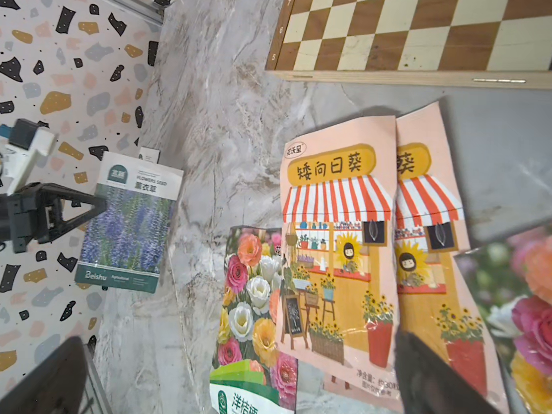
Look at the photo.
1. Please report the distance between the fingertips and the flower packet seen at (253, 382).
My estimate: 9.9 in.
